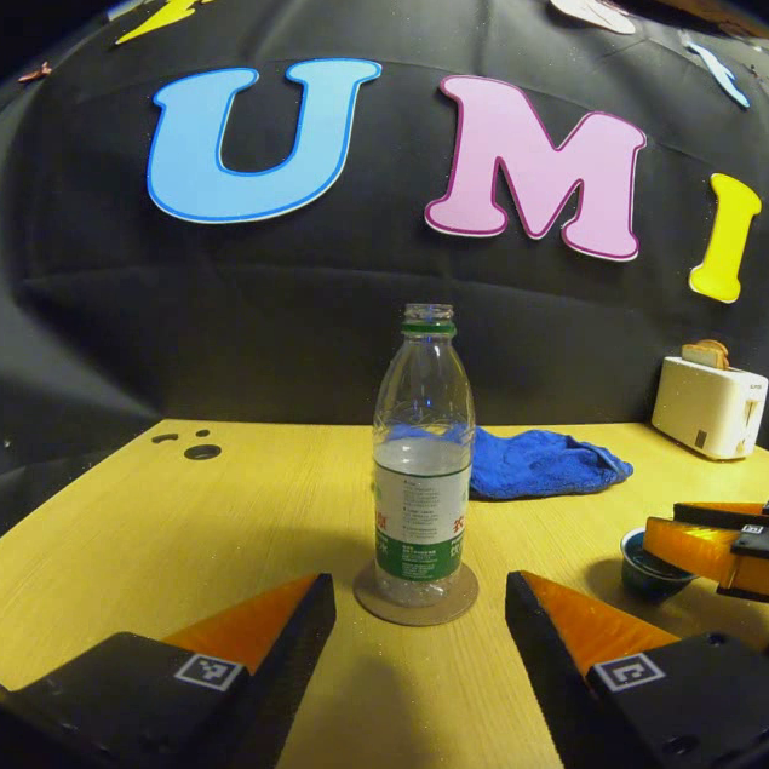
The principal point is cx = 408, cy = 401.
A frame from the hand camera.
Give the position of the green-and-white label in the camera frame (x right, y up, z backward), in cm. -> -0.1, -7.4, -22.1
